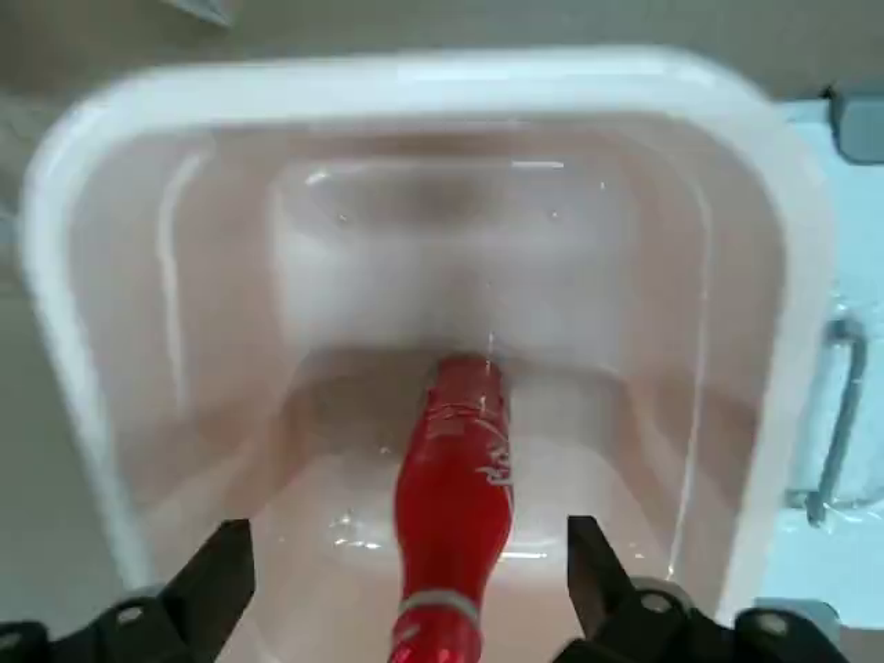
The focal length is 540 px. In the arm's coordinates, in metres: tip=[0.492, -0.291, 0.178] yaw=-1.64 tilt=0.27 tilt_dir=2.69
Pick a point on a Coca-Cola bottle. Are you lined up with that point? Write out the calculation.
Coca-Cola bottle: pixel (453, 477)
Going straight down, the gripper lands at: (458, 329)
Gap right in the image: about 0.007 m
Gap up in the image: about -0.026 m
Image right, in the arm's axes = (cos(yaw), sin(yaw)) = (cos(-1.64), sin(-1.64)) = (-0.069, -0.998)
Image up, in the arm's axes = (-sin(yaw), cos(yaw)) = (0.998, -0.069)
Move = gap right * image right + gap up * image up = 0.007 * (-0.069, -0.998) + (-0.026) * (0.998, -0.069) = (-0.026, -0.005) m
Target = tip + move = (0.492, -0.291) + (-0.026, -0.005) = (0.466, -0.296) m
Distance to move = sqrt((-0.026)^2 + (-0.005)^2) = 0.026 m
Lined up (within 0.02 m)? 0.026 >= 0.02, so no
